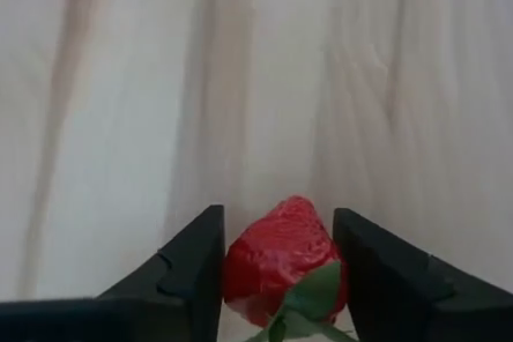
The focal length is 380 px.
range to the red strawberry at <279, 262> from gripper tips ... 0.025 meters
